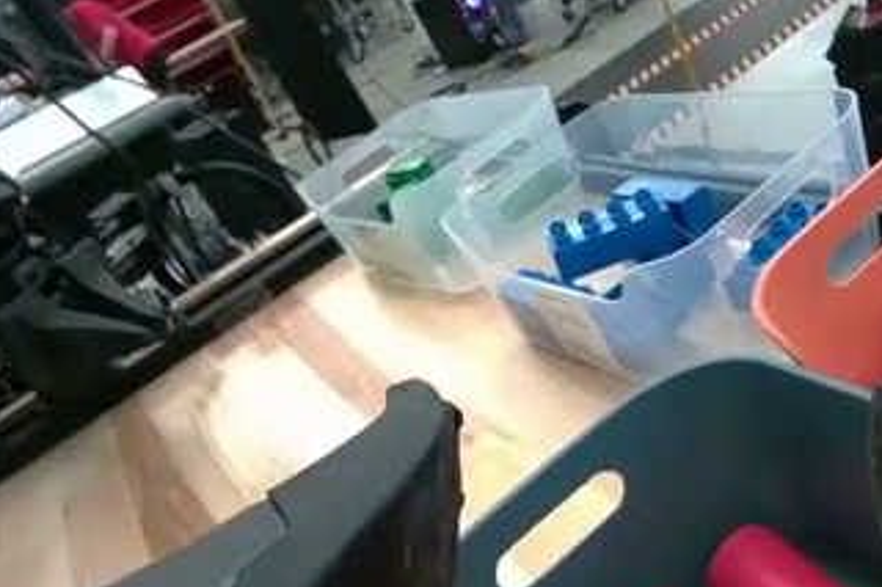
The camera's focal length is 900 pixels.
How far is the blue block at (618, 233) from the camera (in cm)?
46.9
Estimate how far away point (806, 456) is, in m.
0.253
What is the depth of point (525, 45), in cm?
514.2
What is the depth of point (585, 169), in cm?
62.5
